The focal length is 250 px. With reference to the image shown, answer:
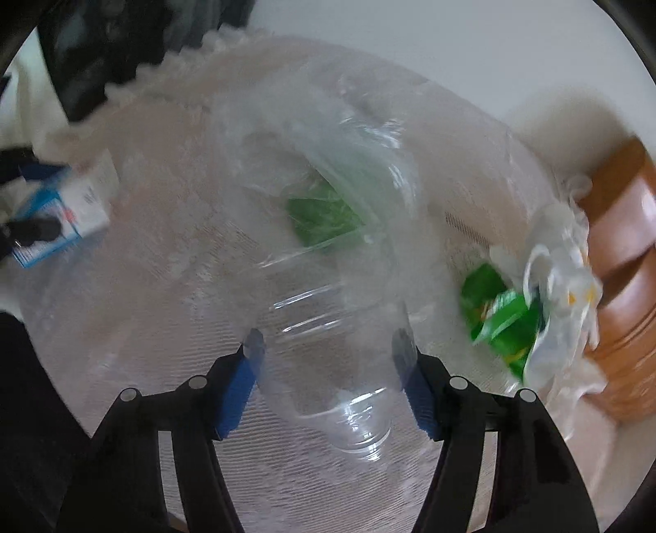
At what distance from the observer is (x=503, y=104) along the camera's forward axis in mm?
260

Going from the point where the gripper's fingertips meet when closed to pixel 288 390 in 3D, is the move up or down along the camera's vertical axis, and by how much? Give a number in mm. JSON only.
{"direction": "down", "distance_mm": 28}

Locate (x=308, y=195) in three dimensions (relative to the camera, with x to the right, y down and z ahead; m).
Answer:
(-0.013, -0.053, 0.173)

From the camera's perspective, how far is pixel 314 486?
0.108 metres

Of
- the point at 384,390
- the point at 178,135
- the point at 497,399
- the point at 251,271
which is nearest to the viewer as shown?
the point at 497,399

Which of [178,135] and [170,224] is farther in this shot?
[178,135]

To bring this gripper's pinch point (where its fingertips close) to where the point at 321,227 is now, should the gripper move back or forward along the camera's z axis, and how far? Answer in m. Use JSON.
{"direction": "forward", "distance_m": 0.034}

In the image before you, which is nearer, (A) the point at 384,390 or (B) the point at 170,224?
(A) the point at 384,390

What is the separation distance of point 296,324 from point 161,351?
0.287 feet

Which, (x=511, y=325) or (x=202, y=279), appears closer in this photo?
(x=511, y=325)

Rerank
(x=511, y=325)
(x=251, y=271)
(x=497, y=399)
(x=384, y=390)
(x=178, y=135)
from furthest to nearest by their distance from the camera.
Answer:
1. (x=178, y=135)
2. (x=251, y=271)
3. (x=384, y=390)
4. (x=511, y=325)
5. (x=497, y=399)

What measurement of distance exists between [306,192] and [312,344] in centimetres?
10.4

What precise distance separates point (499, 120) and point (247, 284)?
43.9cm

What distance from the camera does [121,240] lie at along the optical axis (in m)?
0.145

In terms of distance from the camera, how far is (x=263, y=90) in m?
0.225

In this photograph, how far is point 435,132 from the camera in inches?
9.11

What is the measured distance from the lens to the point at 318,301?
14.6 cm

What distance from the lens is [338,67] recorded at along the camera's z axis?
0.269m

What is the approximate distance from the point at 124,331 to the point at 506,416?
0.205 meters

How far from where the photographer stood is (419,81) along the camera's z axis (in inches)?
11.30

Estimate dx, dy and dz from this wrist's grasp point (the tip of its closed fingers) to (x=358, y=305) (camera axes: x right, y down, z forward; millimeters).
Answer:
(17, -16, 18)

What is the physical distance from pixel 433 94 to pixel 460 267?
10.88 inches

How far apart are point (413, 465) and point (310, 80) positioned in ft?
1.252

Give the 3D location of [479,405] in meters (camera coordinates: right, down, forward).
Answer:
(0.048, 0.043, 0.061)

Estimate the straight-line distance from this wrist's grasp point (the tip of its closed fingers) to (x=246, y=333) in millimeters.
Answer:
48

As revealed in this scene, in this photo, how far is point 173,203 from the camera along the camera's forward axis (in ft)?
0.529

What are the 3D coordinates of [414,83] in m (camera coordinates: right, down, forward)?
(0.128, -0.275, 0.281)
